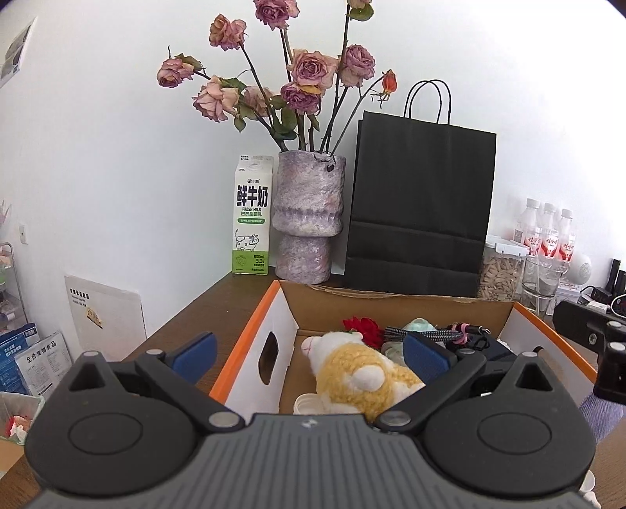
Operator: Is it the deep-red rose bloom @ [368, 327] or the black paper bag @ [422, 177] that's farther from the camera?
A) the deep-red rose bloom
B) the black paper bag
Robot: B
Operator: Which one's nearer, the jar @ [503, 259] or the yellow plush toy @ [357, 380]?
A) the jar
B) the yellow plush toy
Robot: B
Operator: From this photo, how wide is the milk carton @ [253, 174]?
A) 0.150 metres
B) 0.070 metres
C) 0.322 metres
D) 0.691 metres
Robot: B
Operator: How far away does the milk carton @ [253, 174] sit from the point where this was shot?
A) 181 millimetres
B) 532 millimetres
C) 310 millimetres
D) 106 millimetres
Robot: B
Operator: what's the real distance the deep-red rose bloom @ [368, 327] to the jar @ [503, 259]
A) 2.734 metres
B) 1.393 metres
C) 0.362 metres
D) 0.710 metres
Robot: C
